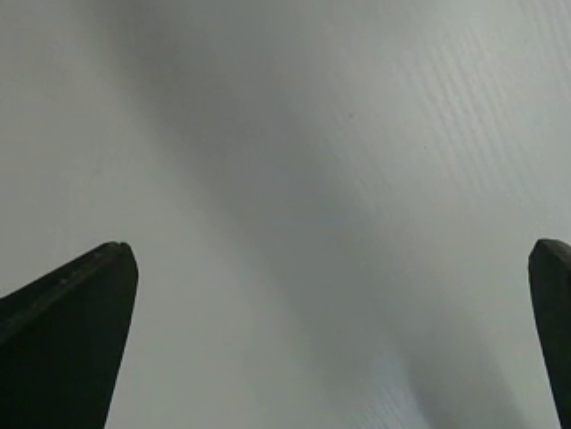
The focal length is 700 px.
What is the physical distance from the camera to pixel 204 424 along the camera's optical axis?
416mm

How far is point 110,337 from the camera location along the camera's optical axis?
0.14 metres

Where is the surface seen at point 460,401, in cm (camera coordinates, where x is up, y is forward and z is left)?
(-10.6, 39.3, -9.9)

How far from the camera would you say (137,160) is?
1.119 feet

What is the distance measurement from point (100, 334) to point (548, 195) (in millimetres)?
260

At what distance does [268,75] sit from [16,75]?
0.387 ft

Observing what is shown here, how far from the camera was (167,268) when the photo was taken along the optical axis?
36.8 centimetres

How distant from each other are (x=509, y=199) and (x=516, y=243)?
0.083 ft

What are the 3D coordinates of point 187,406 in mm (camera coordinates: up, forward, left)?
(-110, 410, 56)

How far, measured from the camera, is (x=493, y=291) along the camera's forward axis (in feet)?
1.18

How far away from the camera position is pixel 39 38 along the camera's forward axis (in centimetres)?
31.7

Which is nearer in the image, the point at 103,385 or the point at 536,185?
the point at 103,385

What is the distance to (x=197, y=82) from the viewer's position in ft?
1.05

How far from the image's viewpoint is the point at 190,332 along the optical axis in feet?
1.27

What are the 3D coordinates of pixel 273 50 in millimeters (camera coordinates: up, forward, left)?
(74, 311, 5)

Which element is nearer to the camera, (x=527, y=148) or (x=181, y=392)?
(x=527, y=148)

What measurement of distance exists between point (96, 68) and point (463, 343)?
0.773 feet

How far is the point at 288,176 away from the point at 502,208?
0.350 feet

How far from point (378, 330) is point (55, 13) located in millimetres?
226

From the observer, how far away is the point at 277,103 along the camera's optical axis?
1.057ft

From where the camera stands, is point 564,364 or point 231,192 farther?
point 231,192

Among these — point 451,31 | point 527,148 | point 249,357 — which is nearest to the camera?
point 451,31

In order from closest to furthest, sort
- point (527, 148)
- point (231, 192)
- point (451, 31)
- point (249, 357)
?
point (451, 31)
point (527, 148)
point (231, 192)
point (249, 357)
